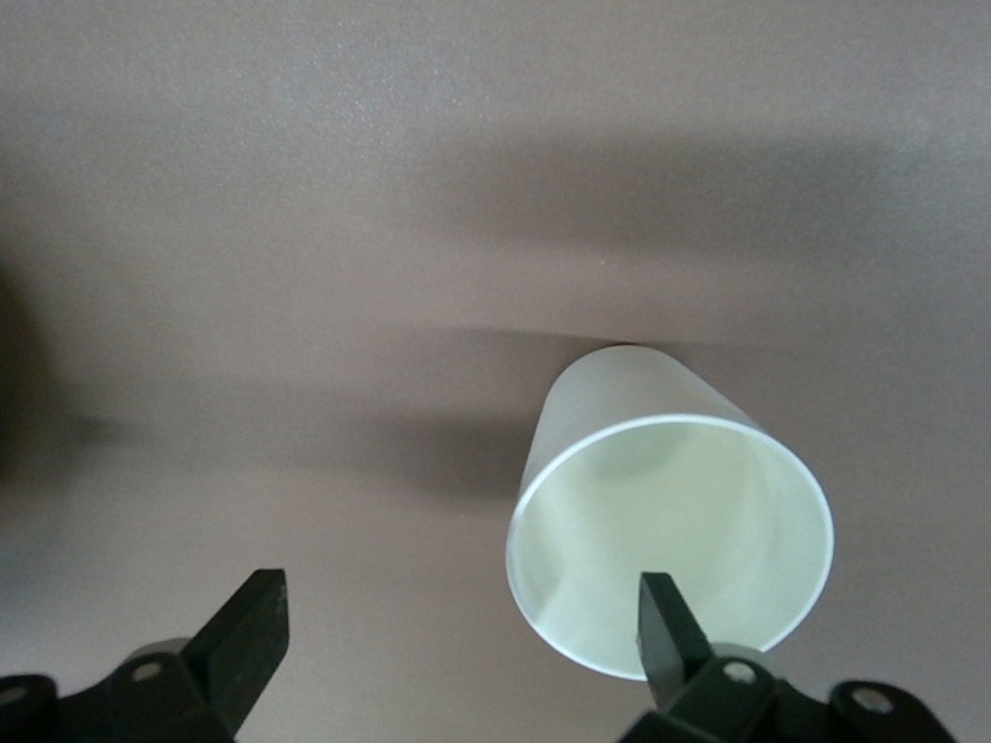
**Question:** Does the white cup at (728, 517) appear on the left or right relative to the tool tip?
a: left b: right
**Answer:** b

**Question:** Tell me whether the white cup is above or below the gripper axis in the wrist view, and how far. Answer in millimeters.
**Answer:** 18 mm up

**Question:** how far in front of the tool tip is the white cup, along the approach
Answer in millimeters.
**Answer:** 21 mm

